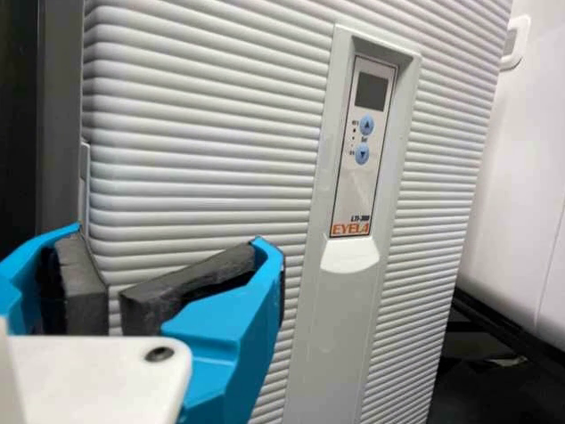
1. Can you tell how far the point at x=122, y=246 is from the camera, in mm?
174 millimetres
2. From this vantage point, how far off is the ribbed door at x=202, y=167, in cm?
18.3 centimetres
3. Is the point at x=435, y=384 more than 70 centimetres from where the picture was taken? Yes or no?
no
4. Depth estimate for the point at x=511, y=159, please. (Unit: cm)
33.6 centimetres
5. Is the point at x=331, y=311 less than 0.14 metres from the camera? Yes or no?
no
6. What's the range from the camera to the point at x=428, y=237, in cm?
29.6 centimetres
